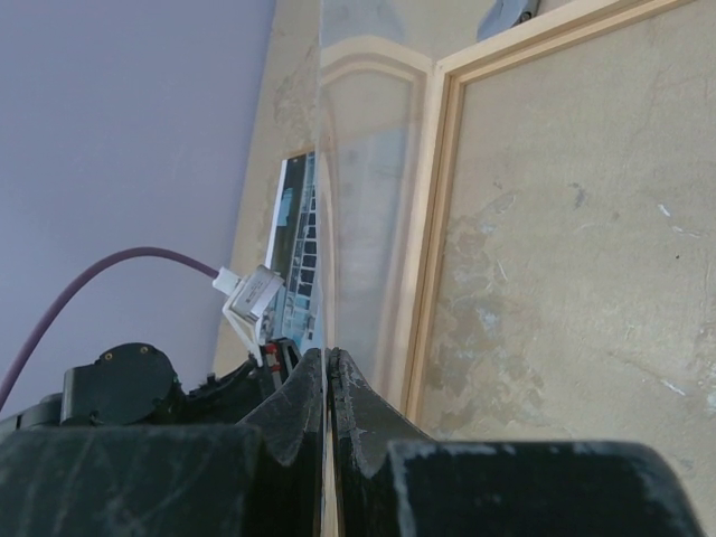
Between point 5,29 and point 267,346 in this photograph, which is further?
point 5,29

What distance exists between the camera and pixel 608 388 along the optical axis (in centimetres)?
29.4

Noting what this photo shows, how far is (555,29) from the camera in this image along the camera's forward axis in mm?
347

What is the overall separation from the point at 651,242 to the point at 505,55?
192 millimetres

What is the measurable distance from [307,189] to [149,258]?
0.32 metres

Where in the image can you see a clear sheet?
(345, 224)

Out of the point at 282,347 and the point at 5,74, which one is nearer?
the point at 282,347

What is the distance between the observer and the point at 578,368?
31.0 cm

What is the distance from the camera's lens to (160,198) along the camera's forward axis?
78.0 cm

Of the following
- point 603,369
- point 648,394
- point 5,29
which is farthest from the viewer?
point 5,29

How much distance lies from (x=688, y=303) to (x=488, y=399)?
0.486 ft

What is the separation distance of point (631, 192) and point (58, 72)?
753 mm

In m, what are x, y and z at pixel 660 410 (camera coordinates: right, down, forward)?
(0.165, 0.077, 0.269)

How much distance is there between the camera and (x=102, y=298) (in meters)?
0.74

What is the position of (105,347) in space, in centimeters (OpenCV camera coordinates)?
(-40.3, 12.6, 75.1)

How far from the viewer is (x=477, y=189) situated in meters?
0.40

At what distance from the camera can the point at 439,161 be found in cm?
43.0

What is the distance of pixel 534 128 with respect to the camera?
36.4 cm
